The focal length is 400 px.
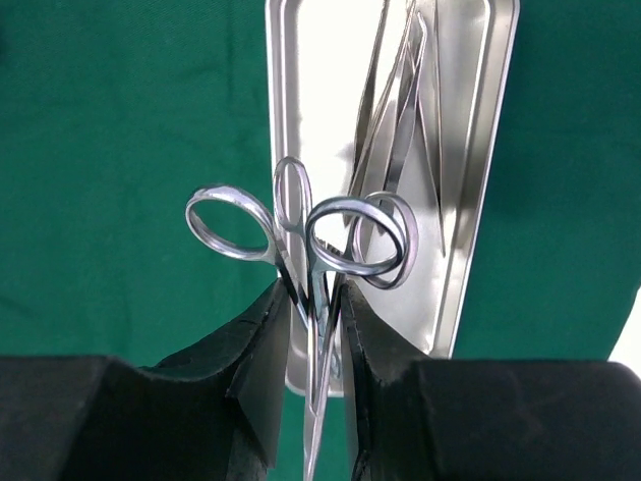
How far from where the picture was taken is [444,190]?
7.66 inches

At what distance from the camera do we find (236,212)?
20.7 centimetres

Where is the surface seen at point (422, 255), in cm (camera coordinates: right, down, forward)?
(5.5, 0.8, 21.2)

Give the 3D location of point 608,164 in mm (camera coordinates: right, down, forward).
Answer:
(137, -36, 184)

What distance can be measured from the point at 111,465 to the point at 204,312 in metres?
0.207

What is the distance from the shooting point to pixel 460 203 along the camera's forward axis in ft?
0.646

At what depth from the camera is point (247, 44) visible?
17.1 centimetres

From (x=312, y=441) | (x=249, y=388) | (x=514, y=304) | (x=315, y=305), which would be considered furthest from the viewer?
(x=514, y=304)

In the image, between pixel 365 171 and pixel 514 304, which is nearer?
pixel 365 171

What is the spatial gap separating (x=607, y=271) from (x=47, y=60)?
0.294 metres

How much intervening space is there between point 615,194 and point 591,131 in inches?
1.41

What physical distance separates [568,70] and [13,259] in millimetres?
298

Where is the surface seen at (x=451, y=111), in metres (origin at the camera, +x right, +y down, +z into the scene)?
(0.059, -0.058, 0.178)

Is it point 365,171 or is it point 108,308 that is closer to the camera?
point 365,171

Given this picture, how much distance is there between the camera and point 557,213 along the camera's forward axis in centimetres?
19.7

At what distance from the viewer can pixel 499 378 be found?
0.106 feet

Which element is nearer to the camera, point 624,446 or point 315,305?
point 624,446

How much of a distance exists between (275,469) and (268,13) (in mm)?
299

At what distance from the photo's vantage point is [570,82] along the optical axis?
6.67 inches

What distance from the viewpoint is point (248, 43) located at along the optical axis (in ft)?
0.560

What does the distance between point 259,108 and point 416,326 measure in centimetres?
14.8

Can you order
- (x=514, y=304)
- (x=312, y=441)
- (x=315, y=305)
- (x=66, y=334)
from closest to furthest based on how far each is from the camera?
(x=315, y=305) < (x=312, y=441) < (x=514, y=304) < (x=66, y=334)

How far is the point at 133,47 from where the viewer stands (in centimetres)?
17.4
